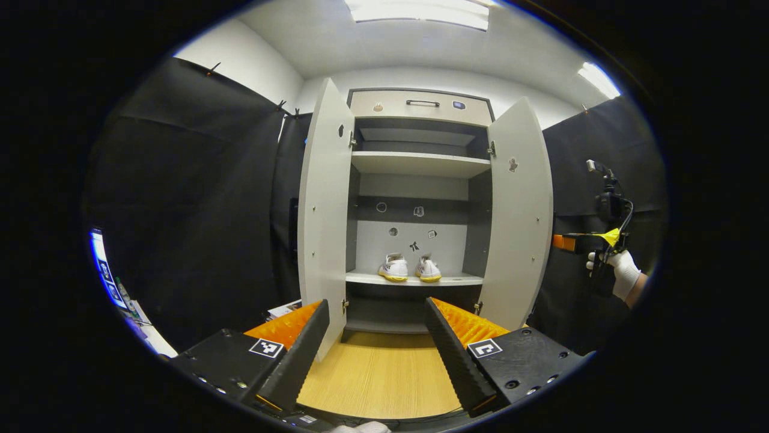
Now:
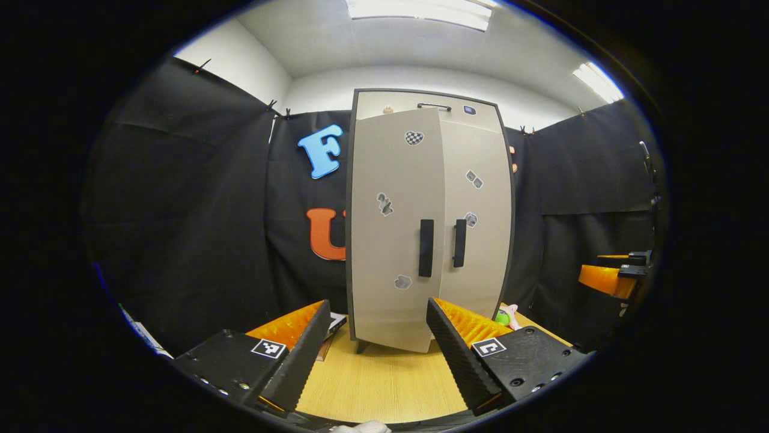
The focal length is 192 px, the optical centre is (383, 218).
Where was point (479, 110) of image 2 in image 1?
[468, 105]
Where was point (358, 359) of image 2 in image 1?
[343, 347]
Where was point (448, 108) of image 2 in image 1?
[436, 104]
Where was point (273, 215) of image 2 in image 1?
[279, 207]
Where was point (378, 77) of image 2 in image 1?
[385, 78]
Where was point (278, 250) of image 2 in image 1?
[282, 240]
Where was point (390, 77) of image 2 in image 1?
[397, 78]
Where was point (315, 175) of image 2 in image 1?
hidden
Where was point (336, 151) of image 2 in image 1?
hidden
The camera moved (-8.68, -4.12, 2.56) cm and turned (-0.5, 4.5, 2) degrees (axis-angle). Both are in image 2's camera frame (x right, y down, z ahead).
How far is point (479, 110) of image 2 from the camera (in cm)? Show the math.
Same point in image 1: (468, 105)
Lens distortion: too large to triangulate
Depth by eye ≈ 50.4 cm
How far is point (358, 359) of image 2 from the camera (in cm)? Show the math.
Same point in image 1: (343, 347)
Lens distortion: too large to triangulate
Depth by eye ≈ 53.2 cm
